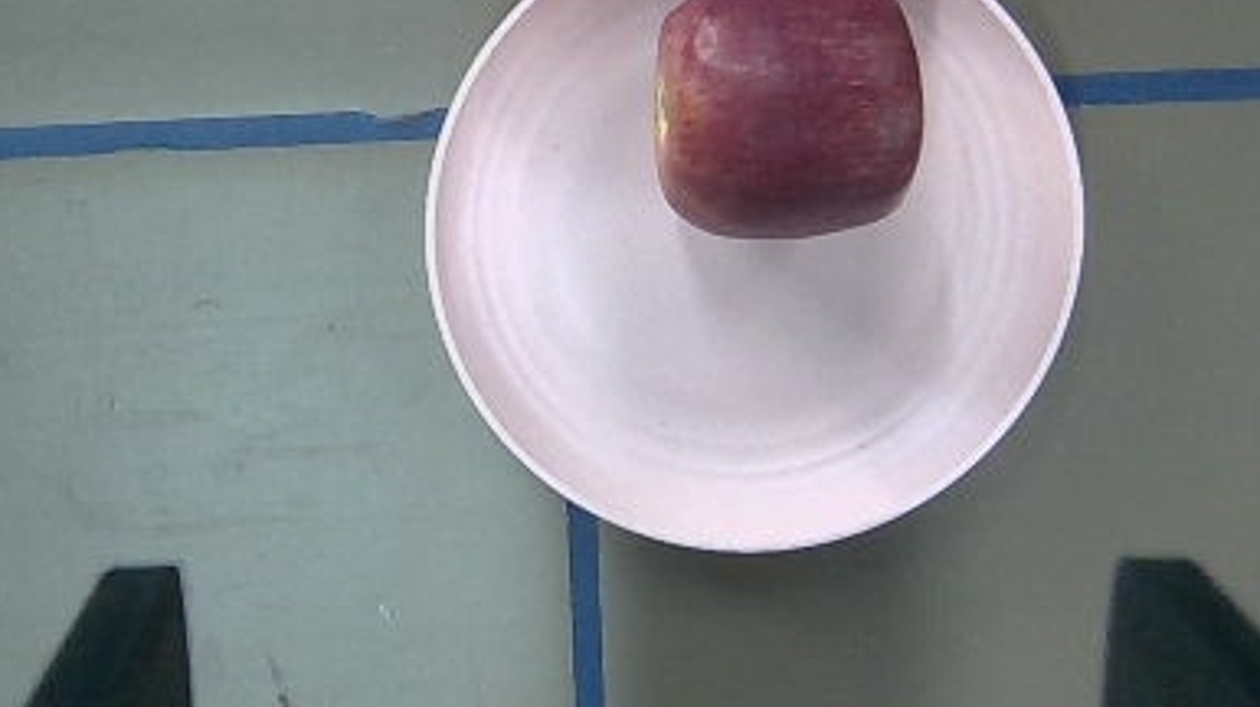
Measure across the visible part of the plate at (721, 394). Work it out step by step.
Actual span ≈ 19.6 cm
Edge pixels: (427, 227), (1081, 227)
Apparent span = 1081 − 427 = 654 px
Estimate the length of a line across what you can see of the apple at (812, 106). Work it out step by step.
Actual span ≈ 6.9 cm
Edge pixels: (656, 106), (921, 106)
Apparent span = 921 − 656 = 265 px
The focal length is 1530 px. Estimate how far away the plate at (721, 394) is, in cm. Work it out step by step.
Depth = focal length × actual span ÷ apparent span = 1530 × 19.6 ÷ 654 = 45.9 cm
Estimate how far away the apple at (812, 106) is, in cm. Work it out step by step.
Depth = focal length × actual span ÷ apparent span = 1530 × 6.9 ÷ 265 = 39.8 cm
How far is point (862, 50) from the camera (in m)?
0.396
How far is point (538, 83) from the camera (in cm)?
46.3
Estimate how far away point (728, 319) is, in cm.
48.2
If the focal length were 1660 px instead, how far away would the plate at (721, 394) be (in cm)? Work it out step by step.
Depth = focal length × actual span ÷ apparent span = 1660 × 19.6 ÷ 654 = 49.7 cm
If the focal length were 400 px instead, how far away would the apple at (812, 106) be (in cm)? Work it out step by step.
Depth = focal length × actual span ÷ apparent span = 400 × 6.9 ÷ 265 = 10.4 cm
